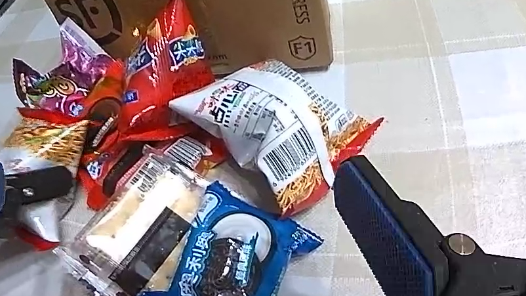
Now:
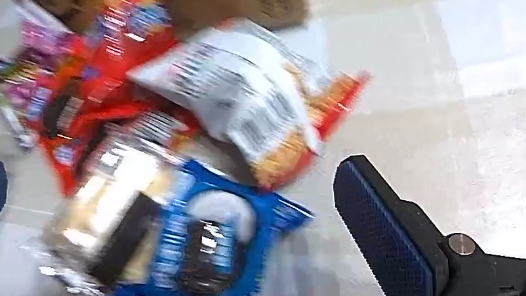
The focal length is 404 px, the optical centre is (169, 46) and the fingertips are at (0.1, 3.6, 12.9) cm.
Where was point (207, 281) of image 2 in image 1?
[225, 293]
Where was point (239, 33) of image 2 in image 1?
[271, 73]
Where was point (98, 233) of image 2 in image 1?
[124, 243]
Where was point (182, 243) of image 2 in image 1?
[203, 256]
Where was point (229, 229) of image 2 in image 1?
[248, 246]
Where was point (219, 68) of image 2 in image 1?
[251, 103]
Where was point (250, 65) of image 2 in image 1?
[279, 102]
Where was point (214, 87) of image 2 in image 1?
[245, 120]
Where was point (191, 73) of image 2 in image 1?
[225, 105]
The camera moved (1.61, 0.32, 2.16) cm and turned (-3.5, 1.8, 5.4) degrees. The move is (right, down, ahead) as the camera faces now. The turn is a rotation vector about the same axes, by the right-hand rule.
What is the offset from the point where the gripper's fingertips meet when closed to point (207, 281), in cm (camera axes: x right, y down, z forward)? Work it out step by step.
Match in image 1: (225, 293)
Lens distortion: too large to triangulate
Depth by eye ~ 15.0 cm
Right of the camera ~ 1.6 cm
Down from the camera ~ 10.0 cm
From the fingertips = (right, down, depth) - fingertips = (1.6, 10.0, 15.0) - (0.1, 3.6, 12.9) = (1.5, 6.4, 2.1) cm
Between the fingers? no
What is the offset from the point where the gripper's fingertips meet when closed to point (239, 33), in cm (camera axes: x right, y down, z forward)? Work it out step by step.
Match in image 1: (271, 73)
Lens distortion: too large to triangulate
Depth by eye ~ 21.1 cm
Right of the camera = (x - centre x) * depth / focal length = (239 - 169) * 21.1 / 404 = 3.7 cm
Down from the camera = (y - centre y) * depth / focal length = (33 - 46) * 21.1 / 404 = -0.7 cm
From the fingertips = (right, down, depth) - fingertips = (3.7, -0.7, 21.1) - (0.1, 3.6, 12.9) = (3.6, -4.3, 8.2) cm
Between the fingers? no
